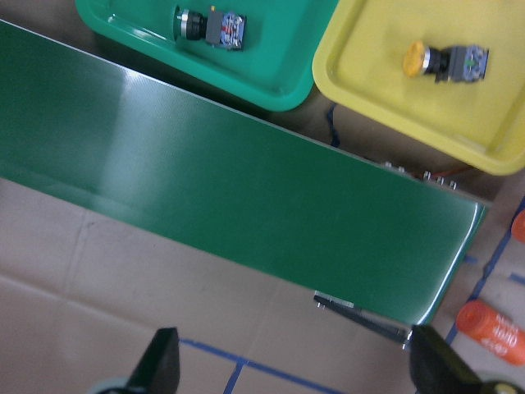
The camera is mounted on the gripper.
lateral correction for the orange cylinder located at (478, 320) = Right
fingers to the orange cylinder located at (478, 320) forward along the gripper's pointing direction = 29 centimetres
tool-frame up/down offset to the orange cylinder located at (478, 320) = 12 centimetres down
